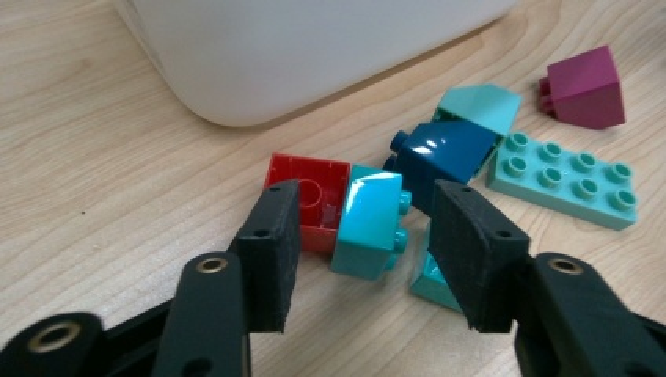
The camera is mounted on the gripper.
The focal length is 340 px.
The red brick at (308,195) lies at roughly 0.122 metres from the camera.
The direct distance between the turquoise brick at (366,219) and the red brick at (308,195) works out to 0.023 metres.
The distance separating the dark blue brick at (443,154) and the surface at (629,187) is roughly 0.100 metres.
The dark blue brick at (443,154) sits 0.132 metres from the camera.
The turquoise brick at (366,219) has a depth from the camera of 0.115 metres.
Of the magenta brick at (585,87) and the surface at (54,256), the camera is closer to the surface at (54,256).
